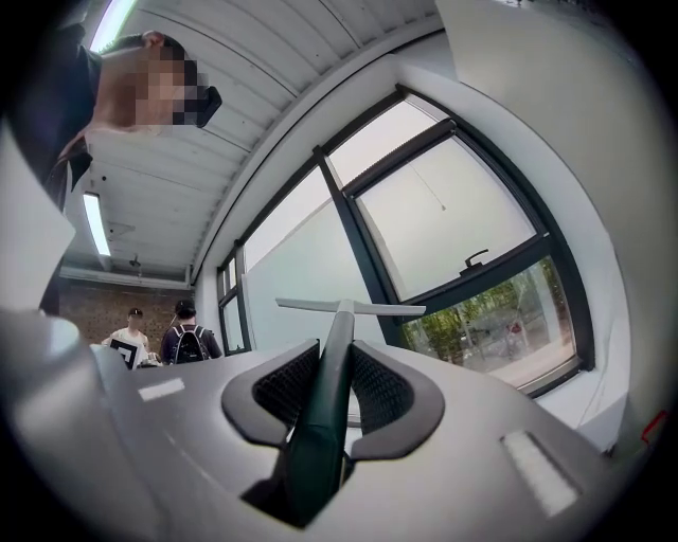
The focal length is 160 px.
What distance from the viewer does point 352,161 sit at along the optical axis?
3.647 ft

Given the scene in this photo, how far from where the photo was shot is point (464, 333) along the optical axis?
1.949 ft

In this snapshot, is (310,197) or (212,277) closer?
(310,197)

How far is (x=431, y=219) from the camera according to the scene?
0.754 metres

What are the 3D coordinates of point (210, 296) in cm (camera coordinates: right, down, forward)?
(-204.4, 48.1, 209.1)

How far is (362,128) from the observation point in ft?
3.636

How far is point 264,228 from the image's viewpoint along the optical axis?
172.6 cm

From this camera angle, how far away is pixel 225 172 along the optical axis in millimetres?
1377

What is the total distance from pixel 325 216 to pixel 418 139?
31.05 inches

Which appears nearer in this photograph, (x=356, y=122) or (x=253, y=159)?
(x=356, y=122)

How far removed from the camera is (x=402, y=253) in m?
0.825

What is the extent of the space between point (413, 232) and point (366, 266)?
31.3 centimetres

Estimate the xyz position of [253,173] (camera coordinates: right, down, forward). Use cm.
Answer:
(-86.2, -91.9, 134.5)

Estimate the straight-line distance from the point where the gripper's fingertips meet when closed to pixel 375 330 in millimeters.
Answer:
819

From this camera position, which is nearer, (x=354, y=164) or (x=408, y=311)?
(x=408, y=311)

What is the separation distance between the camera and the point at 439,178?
0.743 meters

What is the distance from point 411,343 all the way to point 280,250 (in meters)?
1.274

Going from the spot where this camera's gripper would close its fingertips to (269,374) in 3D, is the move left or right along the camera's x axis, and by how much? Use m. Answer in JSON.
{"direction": "left", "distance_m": 0.021}

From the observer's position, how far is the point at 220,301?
6.929 feet

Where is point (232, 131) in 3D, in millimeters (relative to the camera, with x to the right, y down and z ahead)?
(-1001, -1240, 1051)

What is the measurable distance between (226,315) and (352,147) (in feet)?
8.654

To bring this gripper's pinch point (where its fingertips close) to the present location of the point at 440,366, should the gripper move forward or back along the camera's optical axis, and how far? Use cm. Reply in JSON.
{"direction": "back", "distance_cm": 4.8}

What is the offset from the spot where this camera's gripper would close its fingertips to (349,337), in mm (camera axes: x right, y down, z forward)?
(13, 1, 10)

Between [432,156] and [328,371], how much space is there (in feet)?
3.694

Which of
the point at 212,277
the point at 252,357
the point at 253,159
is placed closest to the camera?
the point at 252,357

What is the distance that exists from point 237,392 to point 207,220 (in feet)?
8.626

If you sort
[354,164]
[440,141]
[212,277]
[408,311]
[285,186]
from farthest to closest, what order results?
[212,277], [285,186], [354,164], [440,141], [408,311]
